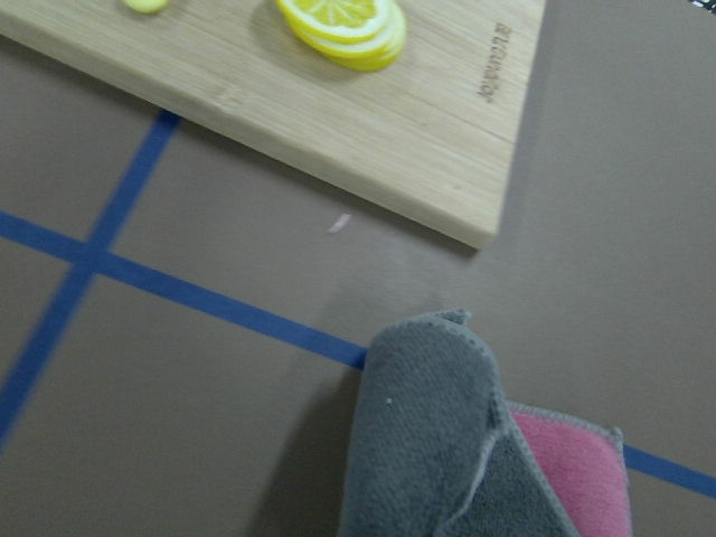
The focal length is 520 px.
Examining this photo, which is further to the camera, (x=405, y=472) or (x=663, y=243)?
(x=663, y=243)

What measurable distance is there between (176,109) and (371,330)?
140mm

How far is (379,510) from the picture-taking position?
0.540 ft

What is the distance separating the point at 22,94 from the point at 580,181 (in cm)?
29.5

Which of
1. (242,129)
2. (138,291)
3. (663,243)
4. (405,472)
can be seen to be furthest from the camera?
(663,243)

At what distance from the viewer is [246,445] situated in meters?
0.20

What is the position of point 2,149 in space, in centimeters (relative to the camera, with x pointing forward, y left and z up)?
(22.0, 15.2, 5.0)

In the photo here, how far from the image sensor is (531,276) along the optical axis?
27.1 cm

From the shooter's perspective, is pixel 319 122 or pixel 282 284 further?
pixel 319 122

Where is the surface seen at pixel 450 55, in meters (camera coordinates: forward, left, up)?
(0.299, -0.052, 0.122)

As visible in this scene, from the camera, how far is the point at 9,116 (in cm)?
22.6

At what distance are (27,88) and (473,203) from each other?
8.50 inches

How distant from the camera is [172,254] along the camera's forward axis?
223mm

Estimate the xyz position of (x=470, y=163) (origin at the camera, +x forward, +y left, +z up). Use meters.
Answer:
(0.271, -0.058, 0.054)

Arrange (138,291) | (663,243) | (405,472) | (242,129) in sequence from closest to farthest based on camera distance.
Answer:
(405,472) < (138,291) < (242,129) < (663,243)

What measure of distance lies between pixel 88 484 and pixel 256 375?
0.07 m

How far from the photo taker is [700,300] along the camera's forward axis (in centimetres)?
29.9

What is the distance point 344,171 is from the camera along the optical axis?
0.25m

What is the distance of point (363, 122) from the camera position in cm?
26.1

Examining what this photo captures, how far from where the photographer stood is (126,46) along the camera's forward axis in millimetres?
239

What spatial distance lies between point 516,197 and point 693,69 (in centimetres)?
22.7

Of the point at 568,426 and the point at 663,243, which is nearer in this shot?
the point at 568,426
